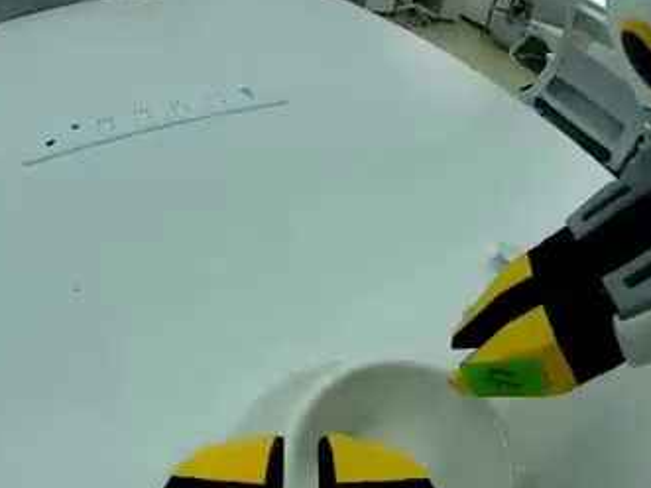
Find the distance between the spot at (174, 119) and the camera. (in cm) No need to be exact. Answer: 40 centimeters.
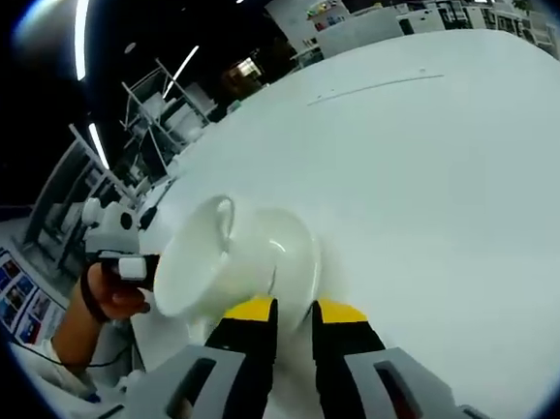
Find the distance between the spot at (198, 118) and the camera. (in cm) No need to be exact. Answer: 241 centimeters.
